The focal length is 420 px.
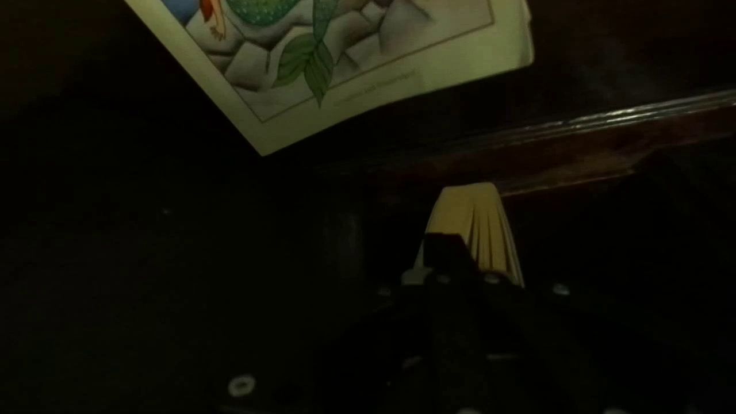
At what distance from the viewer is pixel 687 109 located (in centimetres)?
20.4

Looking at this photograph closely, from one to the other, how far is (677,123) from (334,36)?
174 millimetres

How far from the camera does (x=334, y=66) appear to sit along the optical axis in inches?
6.32

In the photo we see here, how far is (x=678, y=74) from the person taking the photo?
0.642ft

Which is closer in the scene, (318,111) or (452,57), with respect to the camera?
(452,57)

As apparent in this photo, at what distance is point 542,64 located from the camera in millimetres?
190

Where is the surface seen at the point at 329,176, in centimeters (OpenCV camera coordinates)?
(-2.2, -1.8, 22.1)

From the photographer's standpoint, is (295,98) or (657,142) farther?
(657,142)

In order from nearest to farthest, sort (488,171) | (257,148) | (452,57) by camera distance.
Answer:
(452,57), (257,148), (488,171)

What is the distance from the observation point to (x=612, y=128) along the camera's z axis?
20.8 centimetres

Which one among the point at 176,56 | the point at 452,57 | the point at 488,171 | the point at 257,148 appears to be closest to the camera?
the point at 452,57

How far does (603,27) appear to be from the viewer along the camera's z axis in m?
0.181

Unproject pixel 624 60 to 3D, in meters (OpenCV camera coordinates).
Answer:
(0.114, -0.068, 0.190)

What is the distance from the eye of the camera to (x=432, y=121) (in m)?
0.207

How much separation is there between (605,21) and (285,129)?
0.144 meters

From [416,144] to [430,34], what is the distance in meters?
0.078

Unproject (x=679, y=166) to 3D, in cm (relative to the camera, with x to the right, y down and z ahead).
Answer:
(14.9, -2.1, 20.5)

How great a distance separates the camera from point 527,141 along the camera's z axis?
21.2cm

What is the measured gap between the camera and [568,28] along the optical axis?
180mm

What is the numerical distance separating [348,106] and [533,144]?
0.100m

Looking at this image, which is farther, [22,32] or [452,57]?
[22,32]

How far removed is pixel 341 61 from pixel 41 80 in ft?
0.451

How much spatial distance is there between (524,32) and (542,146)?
9.3 cm
